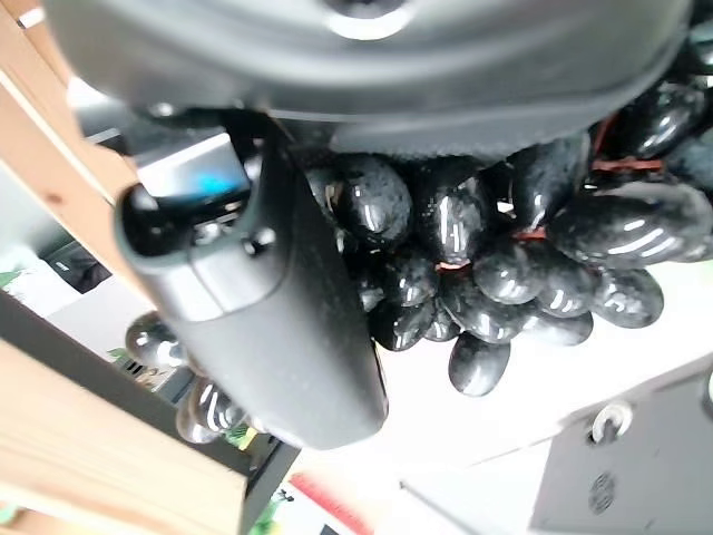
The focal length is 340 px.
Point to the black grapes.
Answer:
[491,256]

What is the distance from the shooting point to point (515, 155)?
0.083 metres

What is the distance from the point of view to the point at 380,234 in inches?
3.59

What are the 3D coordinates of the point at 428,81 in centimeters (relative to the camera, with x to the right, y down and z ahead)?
(1.1, -2.8, 4.9)

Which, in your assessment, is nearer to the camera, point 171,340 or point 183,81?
point 183,81

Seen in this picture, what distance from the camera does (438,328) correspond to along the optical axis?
0.412 ft

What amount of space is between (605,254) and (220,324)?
8.7cm

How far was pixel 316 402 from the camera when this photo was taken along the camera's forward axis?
3.41 inches

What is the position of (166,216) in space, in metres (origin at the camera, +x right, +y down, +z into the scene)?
(-0.031, -0.010, 0.056)

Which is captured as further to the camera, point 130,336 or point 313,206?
point 130,336

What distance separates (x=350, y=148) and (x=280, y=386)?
5.4 centimetres

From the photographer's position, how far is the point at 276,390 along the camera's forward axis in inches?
3.05

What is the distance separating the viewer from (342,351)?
84mm

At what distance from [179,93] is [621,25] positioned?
0.063 metres

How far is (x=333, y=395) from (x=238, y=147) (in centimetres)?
6.4

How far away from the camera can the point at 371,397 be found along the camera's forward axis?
0.343 feet

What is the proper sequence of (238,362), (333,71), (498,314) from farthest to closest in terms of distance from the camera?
(498,314), (238,362), (333,71)

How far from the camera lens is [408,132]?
5.9 centimetres
